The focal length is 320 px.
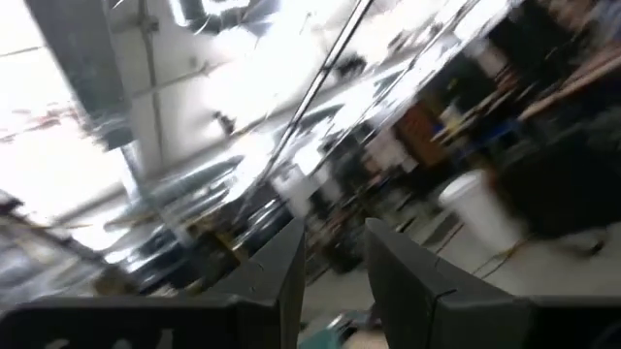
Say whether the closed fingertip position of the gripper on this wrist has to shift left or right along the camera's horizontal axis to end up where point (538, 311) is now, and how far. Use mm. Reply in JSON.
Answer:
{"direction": "right", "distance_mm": 17}

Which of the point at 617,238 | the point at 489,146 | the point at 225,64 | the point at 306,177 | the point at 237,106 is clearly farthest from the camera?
the point at 306,177

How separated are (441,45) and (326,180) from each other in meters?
2.47

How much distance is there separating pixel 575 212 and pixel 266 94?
3217 millimetres

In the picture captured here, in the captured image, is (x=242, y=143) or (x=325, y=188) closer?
(x=242, y=143)

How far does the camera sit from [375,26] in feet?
12.87

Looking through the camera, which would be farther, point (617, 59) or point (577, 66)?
point (577, 66)

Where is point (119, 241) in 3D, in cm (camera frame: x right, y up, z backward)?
(-247.1, -87.0, -410.3)

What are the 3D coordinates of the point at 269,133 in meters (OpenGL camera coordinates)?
(-0.554, 0.600, -4.482)

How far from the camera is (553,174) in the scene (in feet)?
6.36

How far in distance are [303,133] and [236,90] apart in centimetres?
140.0

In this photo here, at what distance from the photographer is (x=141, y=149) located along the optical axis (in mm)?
3494

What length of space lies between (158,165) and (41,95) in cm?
147.1

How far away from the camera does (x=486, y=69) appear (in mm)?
2692

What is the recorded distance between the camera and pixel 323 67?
158.03 inches

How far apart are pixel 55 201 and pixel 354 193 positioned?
3546mm

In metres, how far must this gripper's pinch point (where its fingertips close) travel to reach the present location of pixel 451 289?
0.05

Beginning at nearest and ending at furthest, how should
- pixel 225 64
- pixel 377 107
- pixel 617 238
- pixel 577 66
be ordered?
pixel 617 238 < pixel 577 66 < pixel 225 64 < pixel 377 107

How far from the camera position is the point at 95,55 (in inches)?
82.37

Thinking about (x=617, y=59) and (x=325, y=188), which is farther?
(x=325, y=188)

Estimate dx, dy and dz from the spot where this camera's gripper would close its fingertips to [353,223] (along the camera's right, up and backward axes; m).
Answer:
(0.674, -0.705, -4.661)

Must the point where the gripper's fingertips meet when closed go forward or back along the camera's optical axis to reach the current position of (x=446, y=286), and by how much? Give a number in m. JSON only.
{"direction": "back", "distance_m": 0.047}

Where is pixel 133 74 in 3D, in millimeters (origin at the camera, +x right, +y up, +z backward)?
(-1578, 916, -2824)

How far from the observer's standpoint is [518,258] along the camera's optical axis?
2.19 meters

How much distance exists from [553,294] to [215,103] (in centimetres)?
340.1

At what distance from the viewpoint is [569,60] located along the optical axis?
2418mm

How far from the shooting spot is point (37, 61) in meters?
2.27
